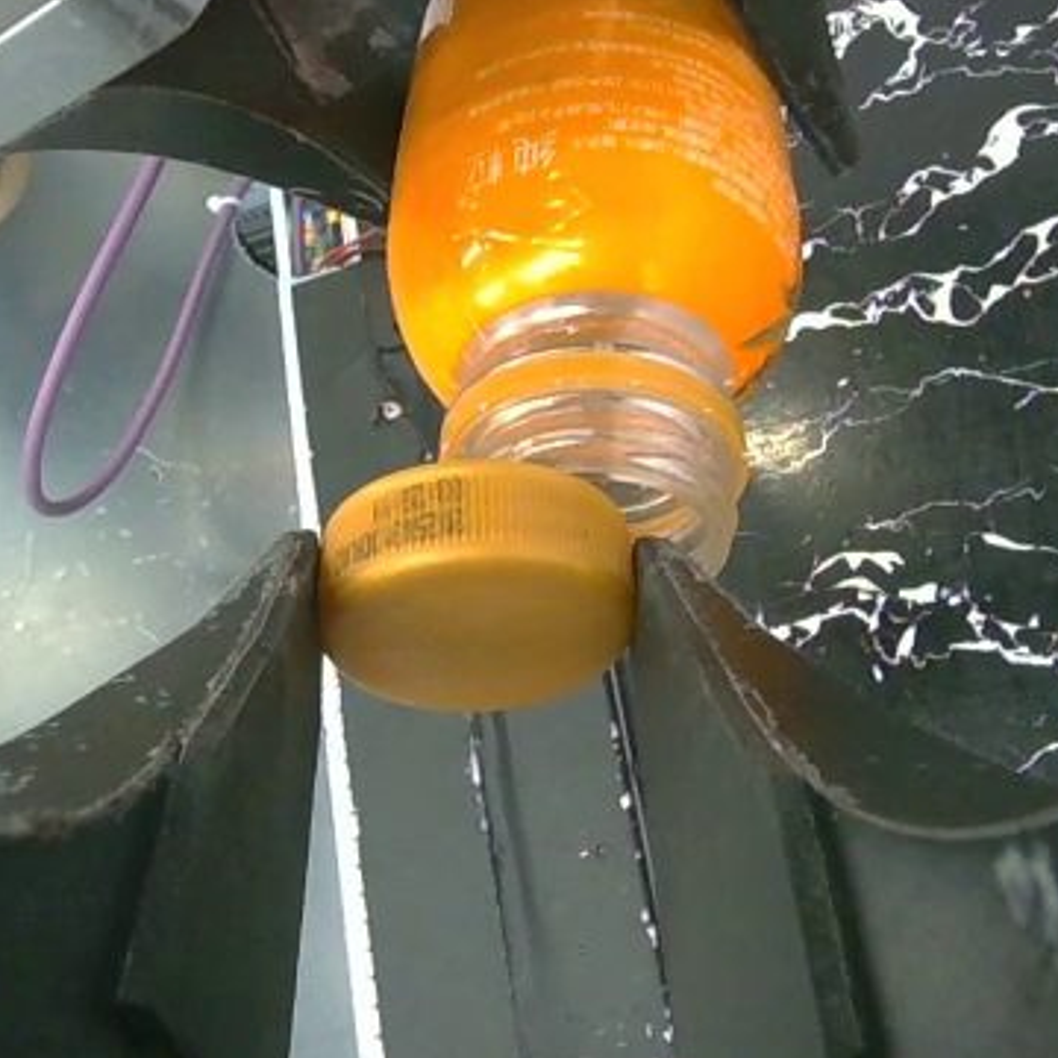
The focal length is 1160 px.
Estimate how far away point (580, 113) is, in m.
0.156
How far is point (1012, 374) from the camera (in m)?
0.471
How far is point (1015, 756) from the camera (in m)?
0.430
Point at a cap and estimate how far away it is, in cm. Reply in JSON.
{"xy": [474, 577], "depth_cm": 12.5}
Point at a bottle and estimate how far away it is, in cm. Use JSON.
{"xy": [592, 233], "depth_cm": 15.0}
